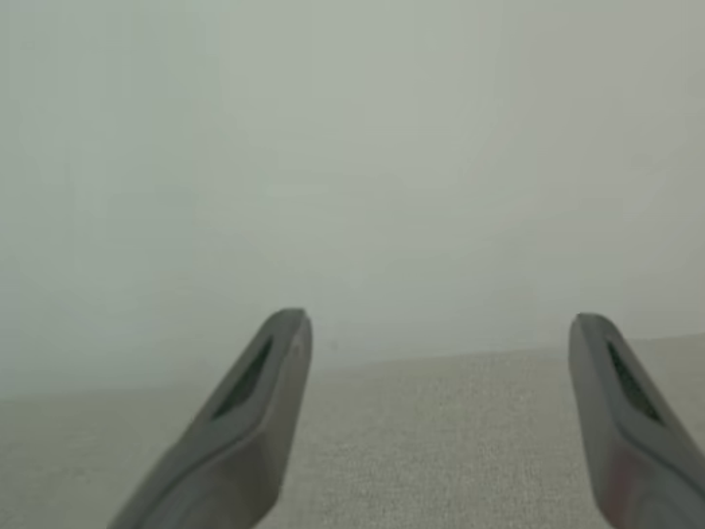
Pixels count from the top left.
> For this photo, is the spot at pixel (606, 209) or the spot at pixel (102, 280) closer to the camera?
spot at pixel (606, 209)
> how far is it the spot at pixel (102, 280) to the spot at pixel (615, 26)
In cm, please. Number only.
59.9
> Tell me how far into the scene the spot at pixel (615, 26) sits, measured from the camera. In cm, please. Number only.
58.5
